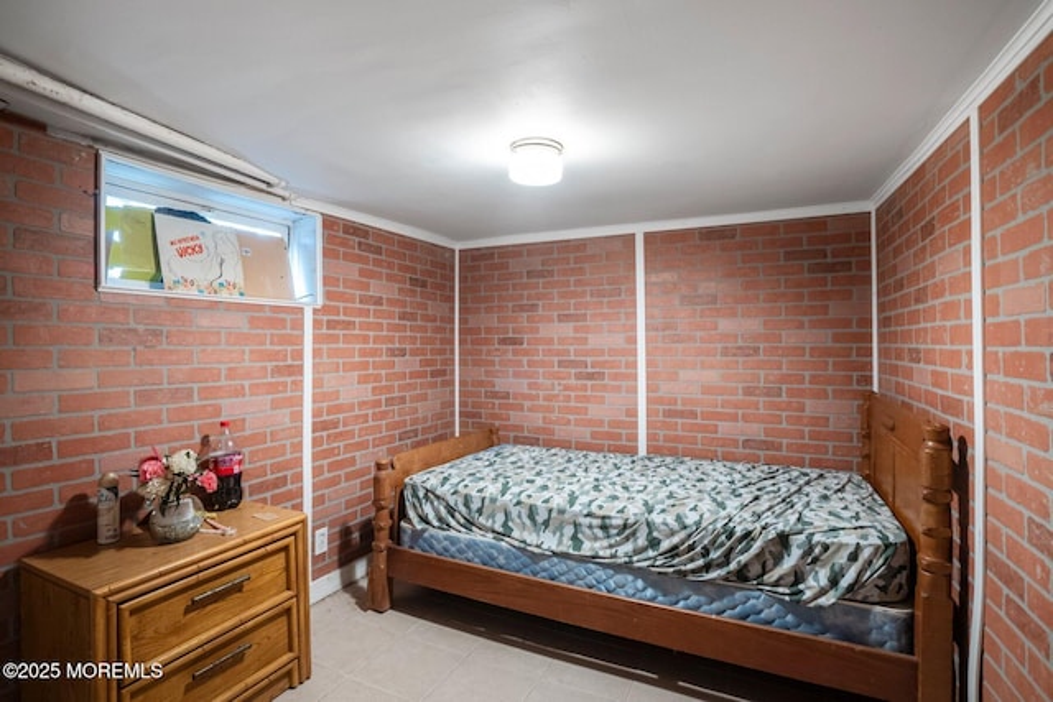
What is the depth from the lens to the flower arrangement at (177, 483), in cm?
185.1
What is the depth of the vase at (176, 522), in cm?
182.3
